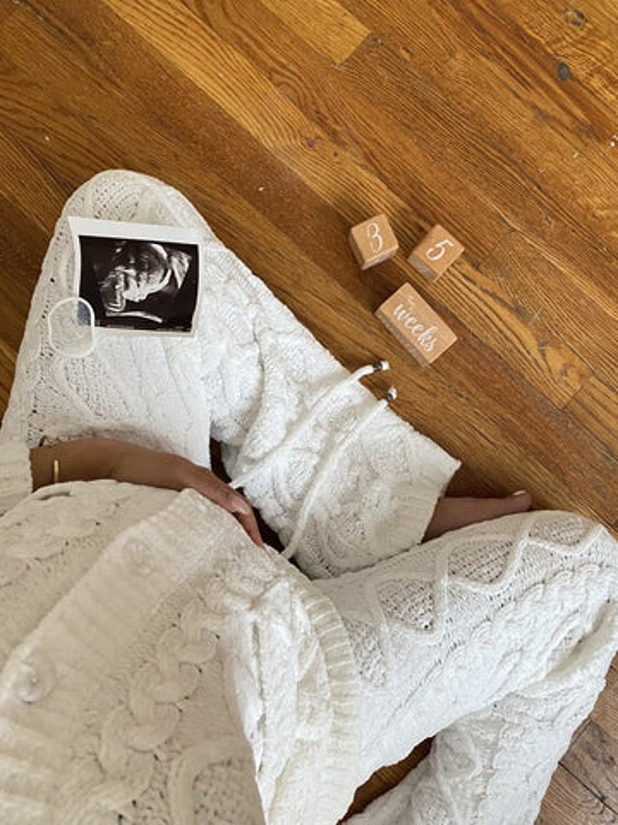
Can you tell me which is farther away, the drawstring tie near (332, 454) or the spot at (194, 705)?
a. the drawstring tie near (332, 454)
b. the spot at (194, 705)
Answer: a
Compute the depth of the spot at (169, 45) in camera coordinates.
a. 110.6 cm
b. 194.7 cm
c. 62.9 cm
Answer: a
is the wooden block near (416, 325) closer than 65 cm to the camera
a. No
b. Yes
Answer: a
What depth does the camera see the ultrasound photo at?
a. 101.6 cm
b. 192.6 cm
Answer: a
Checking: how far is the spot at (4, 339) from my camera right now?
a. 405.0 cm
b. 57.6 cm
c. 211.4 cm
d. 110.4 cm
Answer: d
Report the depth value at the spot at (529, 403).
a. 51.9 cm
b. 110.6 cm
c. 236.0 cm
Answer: b
